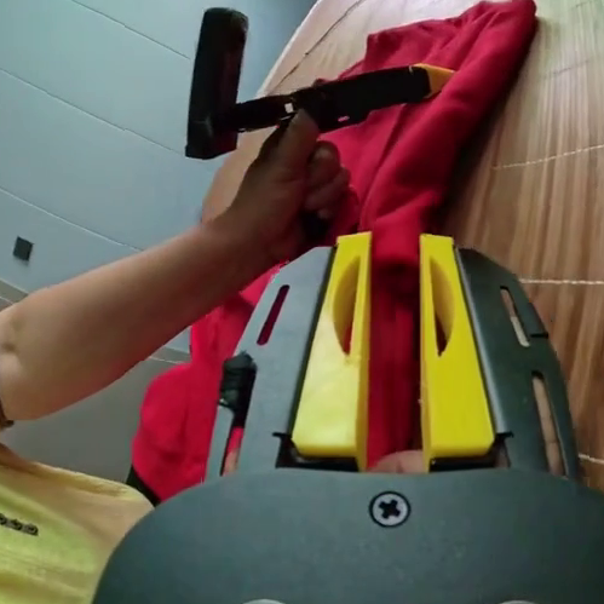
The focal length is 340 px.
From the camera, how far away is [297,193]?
0.26m

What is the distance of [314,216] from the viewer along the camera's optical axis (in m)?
0.27

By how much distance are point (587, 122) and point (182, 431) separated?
720 millimetres

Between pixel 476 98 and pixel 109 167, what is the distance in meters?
2.28

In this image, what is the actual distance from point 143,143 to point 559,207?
234.9 cm

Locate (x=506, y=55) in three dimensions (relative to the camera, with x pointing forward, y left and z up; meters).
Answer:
(0.180, -0.147, 0.191)

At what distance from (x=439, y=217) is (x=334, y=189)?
0.09 metres

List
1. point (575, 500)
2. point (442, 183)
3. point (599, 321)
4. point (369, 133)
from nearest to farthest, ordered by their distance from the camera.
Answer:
point (575, 500), point (599, 321), point (442, 183), point (369, 133)

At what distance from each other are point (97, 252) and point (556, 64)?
234.2 centimetres

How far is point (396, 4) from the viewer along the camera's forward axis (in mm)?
462

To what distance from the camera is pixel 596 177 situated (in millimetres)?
120

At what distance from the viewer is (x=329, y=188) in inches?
10.30

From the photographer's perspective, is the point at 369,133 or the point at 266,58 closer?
the point at 369,133

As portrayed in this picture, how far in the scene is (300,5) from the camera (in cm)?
208.1

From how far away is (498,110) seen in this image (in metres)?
0.20

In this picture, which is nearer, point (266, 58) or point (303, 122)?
point (303, 122)

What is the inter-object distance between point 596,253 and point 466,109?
0.14 m

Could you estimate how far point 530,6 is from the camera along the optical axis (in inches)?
6.38

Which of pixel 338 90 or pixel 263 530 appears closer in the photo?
pixel 263 530

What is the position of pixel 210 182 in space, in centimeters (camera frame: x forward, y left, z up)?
(215.0, 63.4, 75.8)

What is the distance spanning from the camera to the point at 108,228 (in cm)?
197.6

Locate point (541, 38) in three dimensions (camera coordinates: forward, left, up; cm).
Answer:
(16.8, -17.9, 21.2)

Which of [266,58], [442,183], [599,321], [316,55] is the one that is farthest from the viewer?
[266,58]
